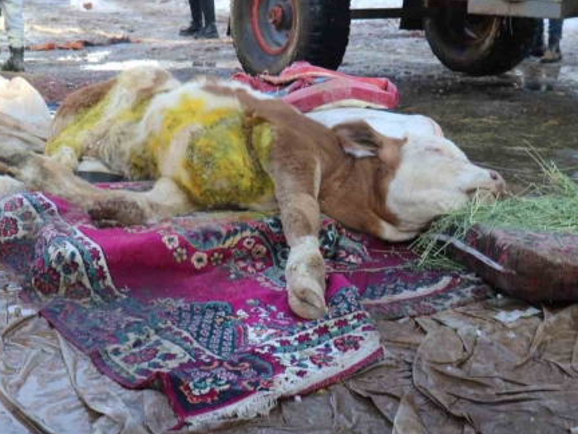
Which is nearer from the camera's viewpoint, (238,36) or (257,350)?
(257,350)

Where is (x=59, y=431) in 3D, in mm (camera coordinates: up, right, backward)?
(-570, -610, -2526)

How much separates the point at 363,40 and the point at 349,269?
9361 millimetres

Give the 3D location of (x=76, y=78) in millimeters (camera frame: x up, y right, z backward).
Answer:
(1287, -1969, -8718)

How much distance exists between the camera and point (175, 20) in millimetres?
15621

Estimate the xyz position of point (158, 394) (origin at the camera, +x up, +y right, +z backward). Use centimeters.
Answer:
(-51, -37, -272)

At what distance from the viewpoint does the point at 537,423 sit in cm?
267

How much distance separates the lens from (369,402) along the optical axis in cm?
278

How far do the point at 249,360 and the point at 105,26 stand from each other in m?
12.6

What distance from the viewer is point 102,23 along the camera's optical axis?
15160 millimetres

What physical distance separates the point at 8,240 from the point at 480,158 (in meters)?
3.03

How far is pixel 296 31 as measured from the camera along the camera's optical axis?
25.7 feet

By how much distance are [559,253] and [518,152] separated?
2.61 meters

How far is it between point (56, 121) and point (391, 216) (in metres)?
1.99

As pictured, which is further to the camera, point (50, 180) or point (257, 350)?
point (50, 180)

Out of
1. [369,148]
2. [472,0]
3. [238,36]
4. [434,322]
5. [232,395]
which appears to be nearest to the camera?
[232,395]

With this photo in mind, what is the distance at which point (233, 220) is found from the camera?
152 inches

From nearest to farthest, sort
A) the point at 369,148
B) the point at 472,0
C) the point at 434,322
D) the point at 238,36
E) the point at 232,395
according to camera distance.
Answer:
the point at 232,395 → the point at 434,322 → the point at 369,148 → the point at 472,0 → the point at 238,36

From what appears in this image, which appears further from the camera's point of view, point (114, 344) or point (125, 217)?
point (125, 217)

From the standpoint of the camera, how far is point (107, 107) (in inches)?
189

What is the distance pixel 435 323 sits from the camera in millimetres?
3327

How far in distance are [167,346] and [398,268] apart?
1168 mm

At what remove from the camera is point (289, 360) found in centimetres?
292
